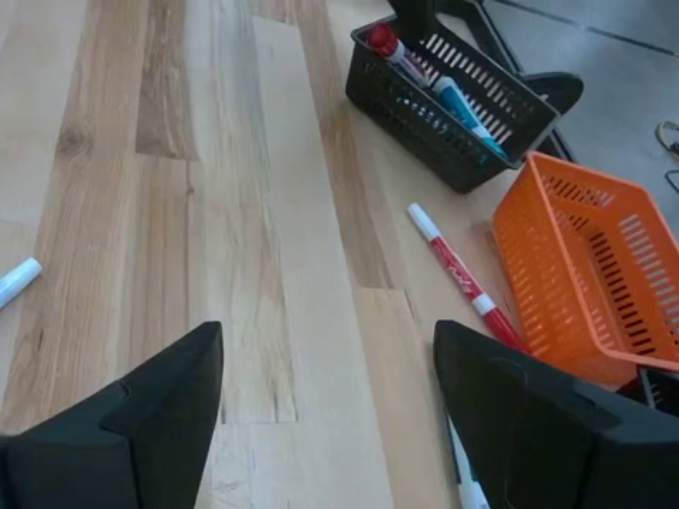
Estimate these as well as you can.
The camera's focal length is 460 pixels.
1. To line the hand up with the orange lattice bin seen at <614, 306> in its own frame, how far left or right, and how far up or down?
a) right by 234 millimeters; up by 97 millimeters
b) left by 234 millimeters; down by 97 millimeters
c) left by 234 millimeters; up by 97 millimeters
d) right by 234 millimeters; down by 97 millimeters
d
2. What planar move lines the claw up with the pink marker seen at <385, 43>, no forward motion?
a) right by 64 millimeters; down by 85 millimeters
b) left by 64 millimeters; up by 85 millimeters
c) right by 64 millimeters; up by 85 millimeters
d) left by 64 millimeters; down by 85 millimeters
c
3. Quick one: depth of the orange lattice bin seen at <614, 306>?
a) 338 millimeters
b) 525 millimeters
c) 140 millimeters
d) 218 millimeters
a
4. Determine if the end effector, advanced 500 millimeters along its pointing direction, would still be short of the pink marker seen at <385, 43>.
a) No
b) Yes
a
